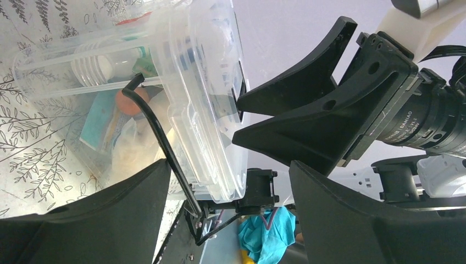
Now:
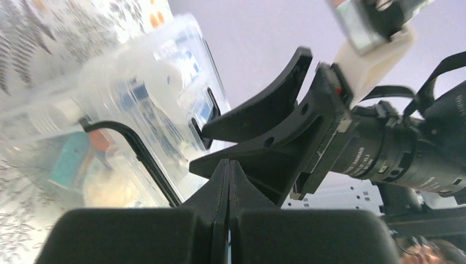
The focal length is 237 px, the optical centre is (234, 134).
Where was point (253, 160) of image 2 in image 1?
[307, 124]
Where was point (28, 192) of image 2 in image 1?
[59, 148]
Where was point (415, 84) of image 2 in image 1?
hidden
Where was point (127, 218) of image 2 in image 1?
on the gripper
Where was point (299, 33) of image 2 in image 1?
[311, 23]
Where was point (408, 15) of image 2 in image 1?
out of view
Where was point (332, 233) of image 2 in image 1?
on the gripper
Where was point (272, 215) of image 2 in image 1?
on the gripper
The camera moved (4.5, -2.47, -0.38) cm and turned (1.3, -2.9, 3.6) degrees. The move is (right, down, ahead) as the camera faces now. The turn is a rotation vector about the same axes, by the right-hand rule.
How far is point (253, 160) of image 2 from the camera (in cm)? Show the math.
In image 1: (307, 124)
Lens distortion: small
With the camera's turn undone = (307, 124) rotated by (-1.3, 2.9, -3.6) degrees = (320, 124)
Shift in x = 320 - 253 = 67 px
Pixels from centre = 320 - 234 = 86 px
Depth = (focal length * move right - pixels from centre * move ahead) / shift = (237 * 4.5 - 86 * (-0.38)) / 67 = (1066.5 - (-32.68)) / 67 = 1099.18 / 67 = 16.4 cm
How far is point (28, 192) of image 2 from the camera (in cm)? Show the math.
In image 1: (59, 148)
Lens distortion: small
With the camera's turn undone = (59, 148) rotated by (-1.3, 2.9, -3.6) degrees = (78, 163)
Shift in x = 78 - 28 = 50 px
Pixels from centre = 78 - 234 = -156 px
Depth = (focal length * move right - pixels from centre * move ahead) / shift = (237 * 4.5 - (-156) * (-0.38)) / 50 = (1066.5 - 59.28) / 50 = 1007.22 / 50 = 20.1 cm
